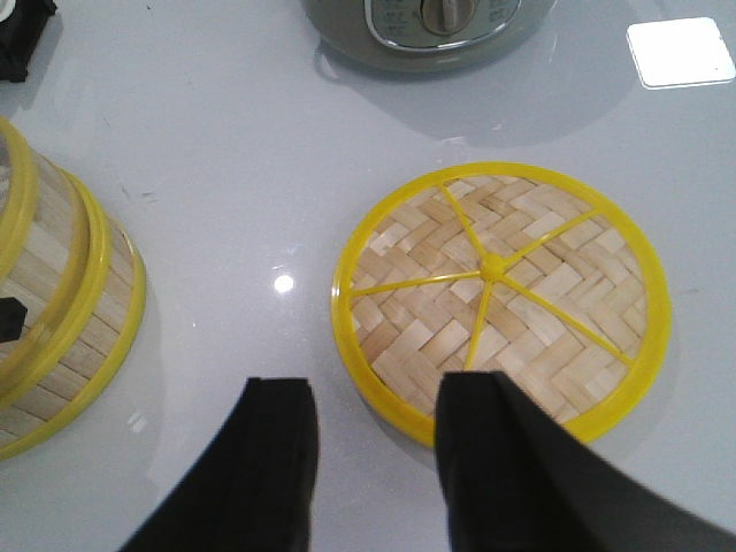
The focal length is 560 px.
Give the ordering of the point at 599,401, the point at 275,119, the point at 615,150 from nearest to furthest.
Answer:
the point at 599,401 → the point at 615,150 → the point at 275,119

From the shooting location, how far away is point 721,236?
0.403 metres

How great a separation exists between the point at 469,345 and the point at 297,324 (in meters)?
0.130

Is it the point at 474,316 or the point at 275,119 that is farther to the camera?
the point at 275,119

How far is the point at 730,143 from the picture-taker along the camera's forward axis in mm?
441

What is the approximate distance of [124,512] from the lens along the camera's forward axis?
0.358 meters

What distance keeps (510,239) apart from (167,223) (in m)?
0.277

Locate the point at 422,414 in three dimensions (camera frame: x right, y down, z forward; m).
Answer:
(0.035, 0.092, 0.342)

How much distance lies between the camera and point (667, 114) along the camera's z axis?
0.463 metres

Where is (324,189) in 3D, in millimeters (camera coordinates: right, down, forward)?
(-33, -61, 470)

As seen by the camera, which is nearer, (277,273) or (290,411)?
(290,411)

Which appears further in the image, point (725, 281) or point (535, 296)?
point (725, 281)

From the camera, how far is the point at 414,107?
50.2 centimetres

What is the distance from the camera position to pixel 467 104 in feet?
1.630

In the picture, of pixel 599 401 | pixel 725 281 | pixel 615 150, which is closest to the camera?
pixel 599 401

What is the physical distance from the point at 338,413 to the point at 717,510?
0.225 metres

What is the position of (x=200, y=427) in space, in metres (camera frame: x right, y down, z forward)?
(-0.109, 0.110, 0.380)

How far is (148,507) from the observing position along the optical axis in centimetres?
35.8

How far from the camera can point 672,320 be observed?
0.377 meters

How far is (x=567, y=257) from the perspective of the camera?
0.371 metres

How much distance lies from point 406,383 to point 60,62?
20.08 inches

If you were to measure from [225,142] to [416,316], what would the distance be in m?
0.259

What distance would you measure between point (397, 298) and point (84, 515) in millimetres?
241
